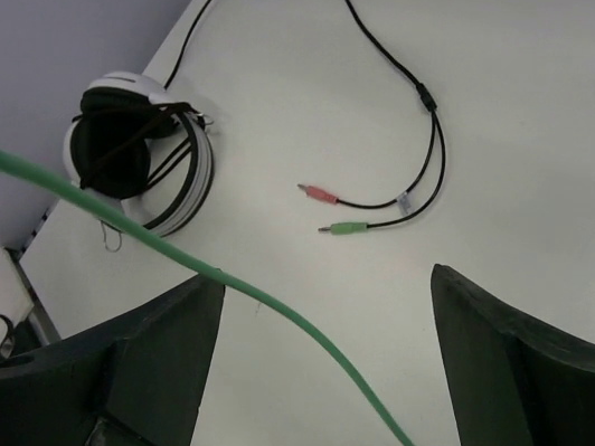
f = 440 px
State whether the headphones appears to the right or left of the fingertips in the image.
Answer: left
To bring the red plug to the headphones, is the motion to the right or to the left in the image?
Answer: left
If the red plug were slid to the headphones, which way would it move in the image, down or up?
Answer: up
